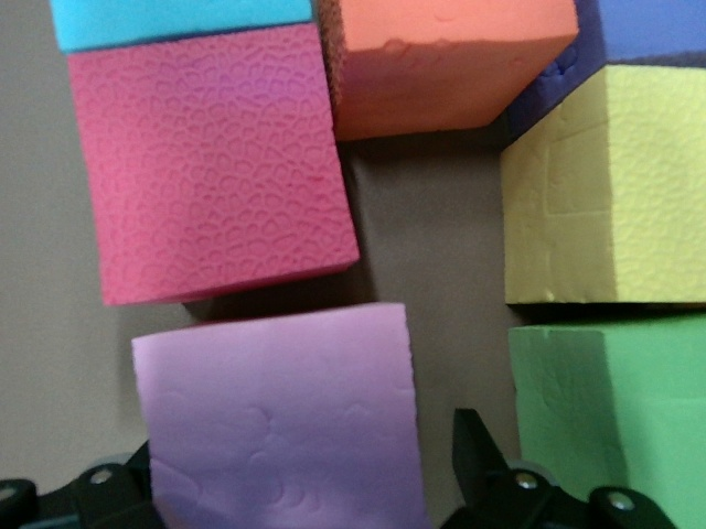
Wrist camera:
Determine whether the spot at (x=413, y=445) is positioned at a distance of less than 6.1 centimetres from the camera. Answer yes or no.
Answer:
No.
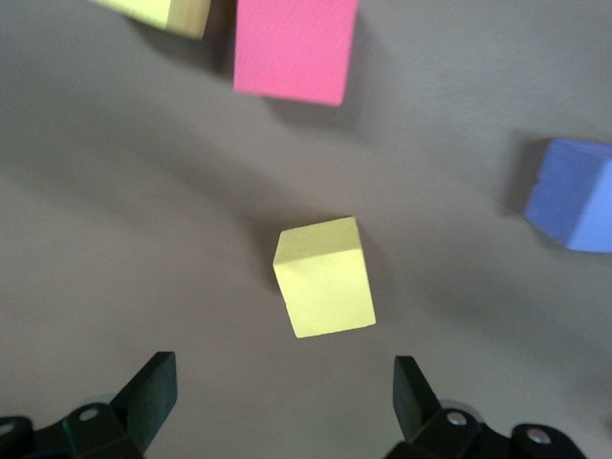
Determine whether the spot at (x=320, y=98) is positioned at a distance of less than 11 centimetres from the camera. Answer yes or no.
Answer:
No.
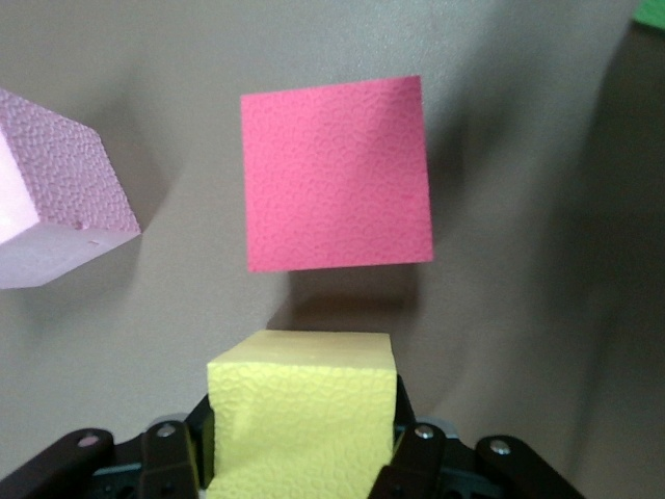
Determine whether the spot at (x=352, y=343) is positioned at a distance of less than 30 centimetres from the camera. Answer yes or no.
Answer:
Yes.
